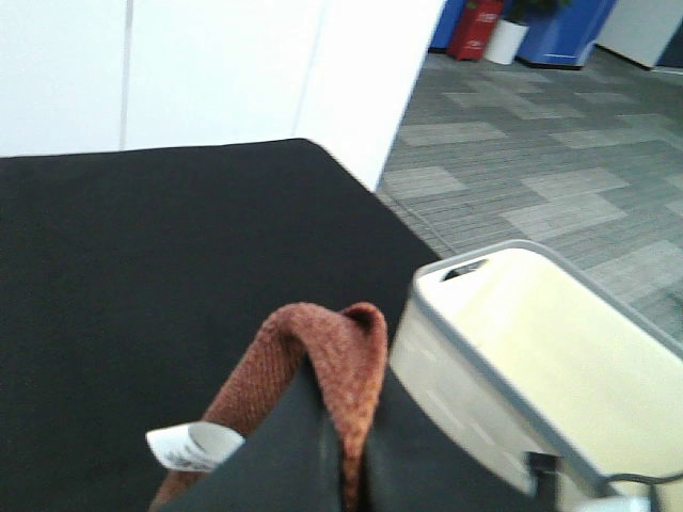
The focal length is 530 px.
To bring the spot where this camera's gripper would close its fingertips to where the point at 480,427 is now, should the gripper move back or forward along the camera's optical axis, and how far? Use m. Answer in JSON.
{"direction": "forward", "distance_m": 0.406}

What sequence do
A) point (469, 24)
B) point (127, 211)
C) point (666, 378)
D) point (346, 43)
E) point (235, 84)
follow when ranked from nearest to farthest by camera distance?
1. point (666, 378)
2. point (127, 211)
3. point (235, 84)
4. point (346, 43)
5. point (469, 24)

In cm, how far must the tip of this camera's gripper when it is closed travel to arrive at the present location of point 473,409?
45.4

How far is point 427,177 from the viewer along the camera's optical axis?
2.931 m

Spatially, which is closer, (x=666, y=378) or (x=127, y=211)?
(x=666, y=378)

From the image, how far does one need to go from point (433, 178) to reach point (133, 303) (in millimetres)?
2393

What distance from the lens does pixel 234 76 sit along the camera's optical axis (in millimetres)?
1098

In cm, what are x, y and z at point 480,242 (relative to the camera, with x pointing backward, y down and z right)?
(-250.2, 4.8, 66.9)

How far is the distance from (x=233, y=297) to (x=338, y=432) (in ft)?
2.336

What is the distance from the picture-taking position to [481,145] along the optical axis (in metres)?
3.496

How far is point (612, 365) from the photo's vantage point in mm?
667

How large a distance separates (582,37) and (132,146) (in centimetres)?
581.5

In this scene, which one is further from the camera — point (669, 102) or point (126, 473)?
point (669, 102)

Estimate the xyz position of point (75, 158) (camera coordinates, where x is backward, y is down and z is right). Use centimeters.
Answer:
(-96.2, -13.4, -47.9)

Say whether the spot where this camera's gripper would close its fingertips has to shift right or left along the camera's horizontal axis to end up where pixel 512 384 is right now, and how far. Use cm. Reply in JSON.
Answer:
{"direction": "right", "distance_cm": 16.0}

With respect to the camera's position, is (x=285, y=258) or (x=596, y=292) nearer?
(x=596, y=292)

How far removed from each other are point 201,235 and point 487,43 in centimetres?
505.9

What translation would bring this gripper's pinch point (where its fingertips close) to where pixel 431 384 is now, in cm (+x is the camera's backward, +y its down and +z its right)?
(-45.1, 13.3, 10.0)

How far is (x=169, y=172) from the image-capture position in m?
1.004

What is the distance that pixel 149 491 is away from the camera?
0.527 metres

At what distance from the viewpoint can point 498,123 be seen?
392.6 cm

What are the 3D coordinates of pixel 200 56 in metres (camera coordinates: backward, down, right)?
(-1.026, -0.342, -0.270)

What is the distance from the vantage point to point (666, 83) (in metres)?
6.454

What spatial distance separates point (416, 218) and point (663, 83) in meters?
5.515

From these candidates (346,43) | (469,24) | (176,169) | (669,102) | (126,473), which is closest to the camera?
(126,473)

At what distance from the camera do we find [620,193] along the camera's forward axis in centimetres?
337.3

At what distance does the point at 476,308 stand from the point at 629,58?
7323 mm
